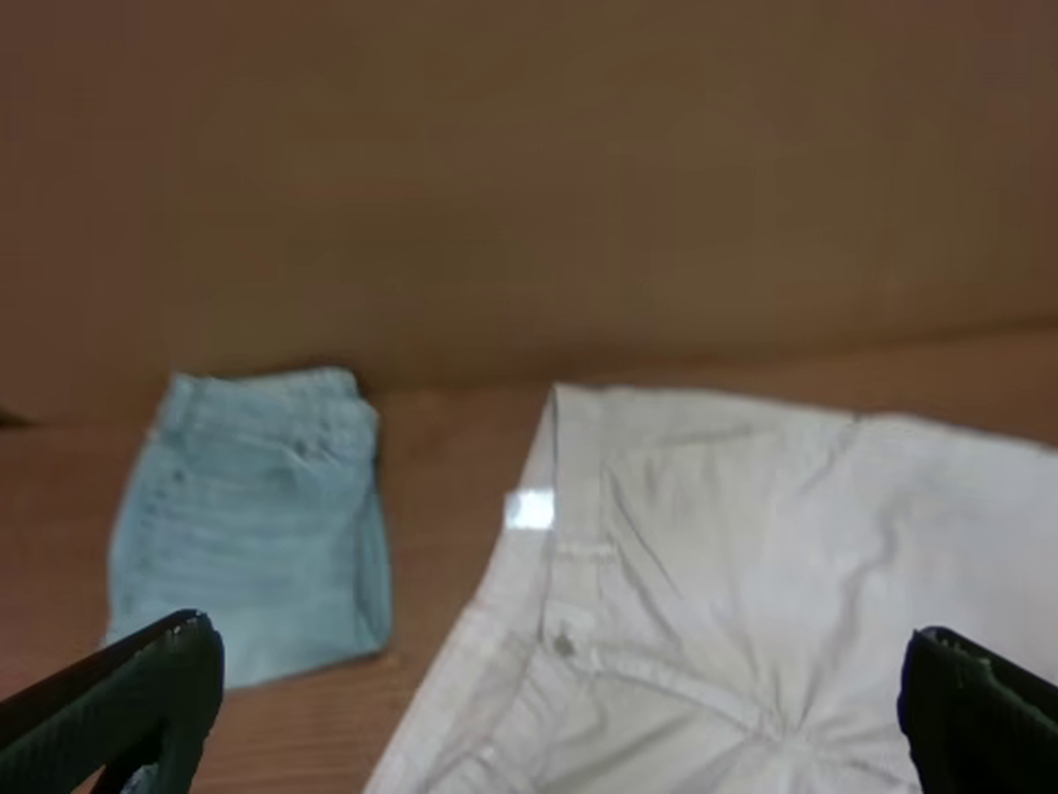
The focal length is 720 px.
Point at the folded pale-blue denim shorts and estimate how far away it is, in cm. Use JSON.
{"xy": [258, 517], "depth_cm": 61.0}
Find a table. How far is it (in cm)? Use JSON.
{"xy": [455, 497], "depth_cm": 64.1}
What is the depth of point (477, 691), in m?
0.550
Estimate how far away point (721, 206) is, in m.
0.515
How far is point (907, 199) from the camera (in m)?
0.526
